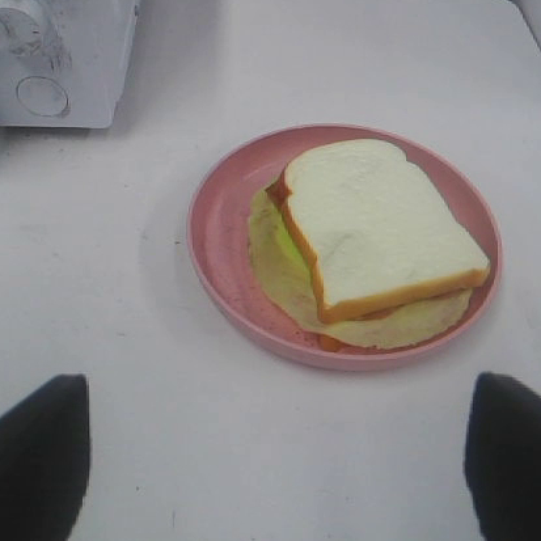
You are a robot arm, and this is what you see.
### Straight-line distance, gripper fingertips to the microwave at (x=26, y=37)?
38.7cm.

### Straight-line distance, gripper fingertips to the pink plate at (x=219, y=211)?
35.5cm.

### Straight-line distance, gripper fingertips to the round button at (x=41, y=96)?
42.7cm.

